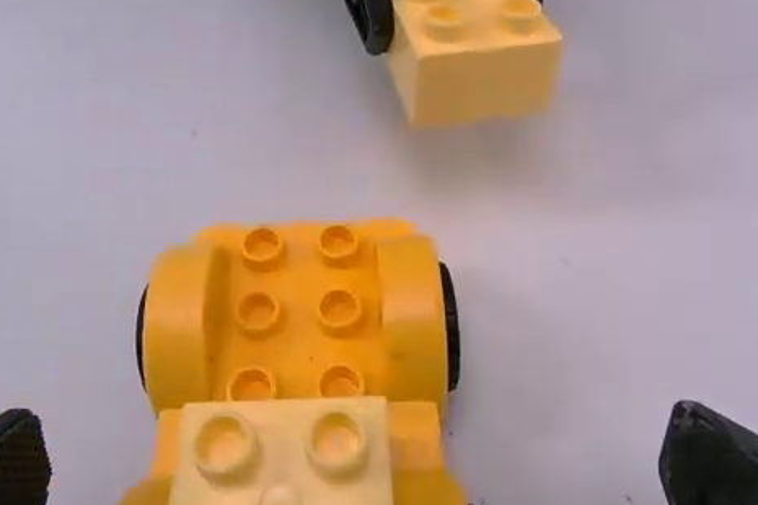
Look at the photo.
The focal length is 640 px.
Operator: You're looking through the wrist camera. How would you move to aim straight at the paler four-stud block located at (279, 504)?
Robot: 0.4 in to the left, then 0.0 in down.
